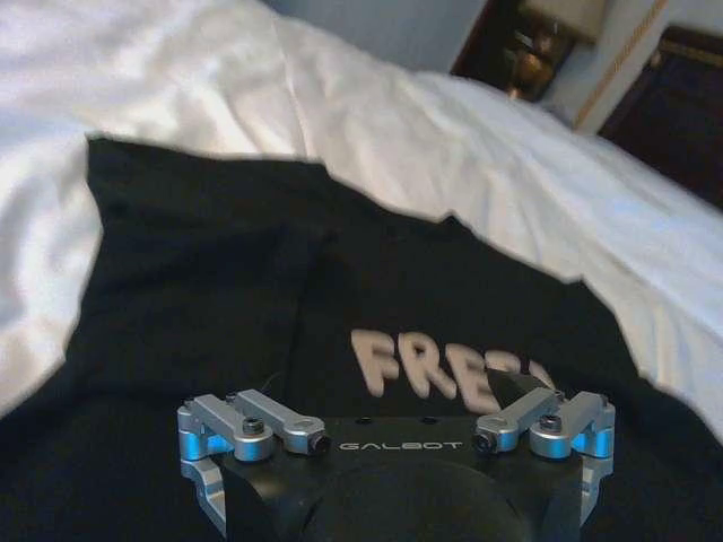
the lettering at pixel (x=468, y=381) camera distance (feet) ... 1
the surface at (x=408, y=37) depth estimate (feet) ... 11
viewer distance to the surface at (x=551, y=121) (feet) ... 4
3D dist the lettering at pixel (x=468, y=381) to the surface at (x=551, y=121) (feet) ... 4
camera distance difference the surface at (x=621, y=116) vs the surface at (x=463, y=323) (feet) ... 5
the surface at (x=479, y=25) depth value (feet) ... 11
